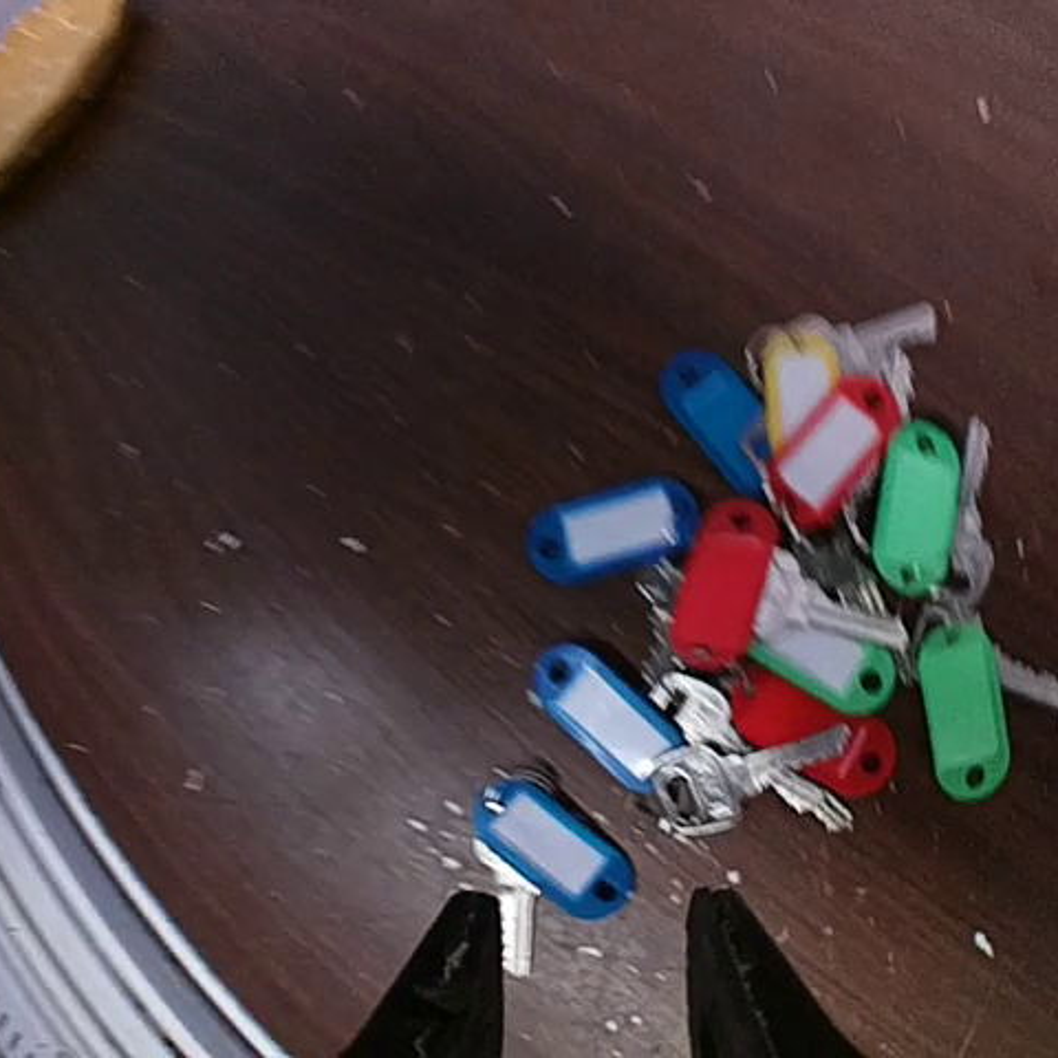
Turning the camera which way, right or left, would fail to move the blue tag at (715, 406) toward the centre of the frame?
[A] left
[B] right
A
If fog creeps into the image from the bottom edge, which of the blue-tagged key at (583, 695) or the blue tag at (715, 406) is swallowed first?
[A] the blue tag
[B] the blue-tagged key
B
Plotting raw top-origin pixel (x, y) centers on a standard y-up chart, which point sits nearer the chart's top, the blue tag at (715, 406) or the red tag at (726, 574)?
[A] the blue tag
[B] the red tag
B
